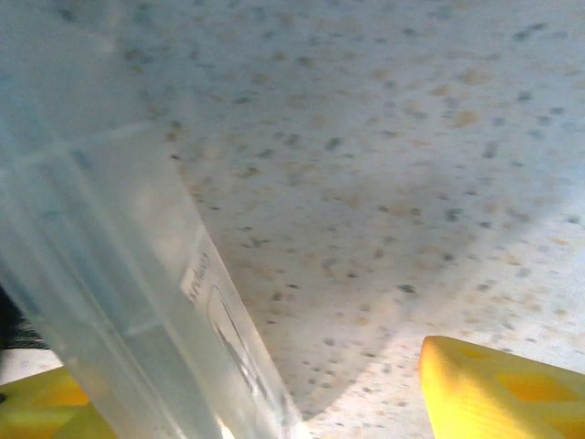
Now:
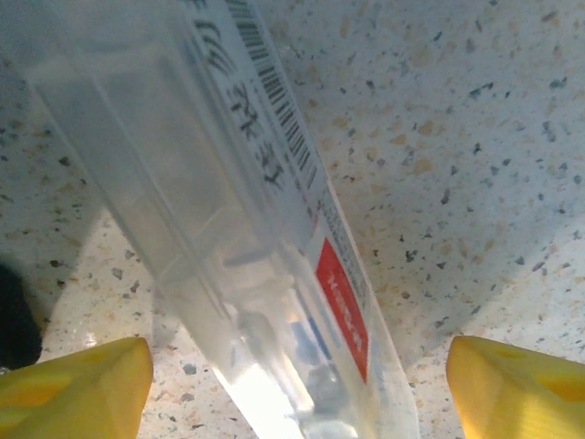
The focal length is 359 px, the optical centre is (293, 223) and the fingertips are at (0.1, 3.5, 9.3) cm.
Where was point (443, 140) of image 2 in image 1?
[489, 89]
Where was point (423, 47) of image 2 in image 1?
out of view
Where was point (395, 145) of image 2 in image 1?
[436, 97]
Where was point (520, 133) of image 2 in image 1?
[574, 76]
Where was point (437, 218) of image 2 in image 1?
[482, 174]
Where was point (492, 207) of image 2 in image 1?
[542, 161]
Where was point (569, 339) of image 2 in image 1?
out of view
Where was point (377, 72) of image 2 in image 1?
[414, 21]
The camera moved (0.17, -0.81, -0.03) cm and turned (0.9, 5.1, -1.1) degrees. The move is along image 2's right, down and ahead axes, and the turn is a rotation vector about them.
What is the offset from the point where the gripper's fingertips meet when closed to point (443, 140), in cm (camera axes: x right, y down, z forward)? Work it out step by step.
In image 1: (489, 89)
Lens distortion: small
Corrected for the turn = (489, 89) rotated by (-0.9, -5.1, 1.1) degrees = (451, 104)
Disparity in y = 104 - 140 = -36 px
Pixels from centre = 104 - 223 = -119 px
Depth = (focal length * move down - pixels from centre * move ahead) / disparity = (359 * (-0.81) - (-119) * (-0.03)) / (-36) = (-290.79 - 3.57) / (-36) = -294.36 / (-36) = 8.2 cm
Right of the camera = (x - centre x) * depth / focal length = (443 - 293) * 8.2 / 359 = 3.4 cm
Down from the camera = (y - centre y) * depth / focal length = (140 - 223) * 8.2 / 359 = -1.9 cm
Offset = (right, down, depth) - fingertips = (3.4, -1.9, 8.2) - (0.1, 3.5, 9.3) = (3.3, -5.4, -1.1) cm
Would closing now pinch that exact spot? no
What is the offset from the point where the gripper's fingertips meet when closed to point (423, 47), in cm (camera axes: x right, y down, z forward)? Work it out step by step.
In image 1: out of view, so can't triangulate
Estimated depth: about 7.4 cm
Right of the camera = (x - centre x) * depth / focal length = (423 - 293) * 7.4 / 359 = 2.7 cm
Down from the camera = (y - centre y) * depth / focal length = (47 - 223) * 7.4 / 359 = -3.6 cm
Offset = (right, down, depth) - fingertips = (2.7, -3.6, 7.4) - (0.1, 3.5, 9.3) = (2.6, -7.1, -1.9) cm
Would closing now pinch that exact spot? no
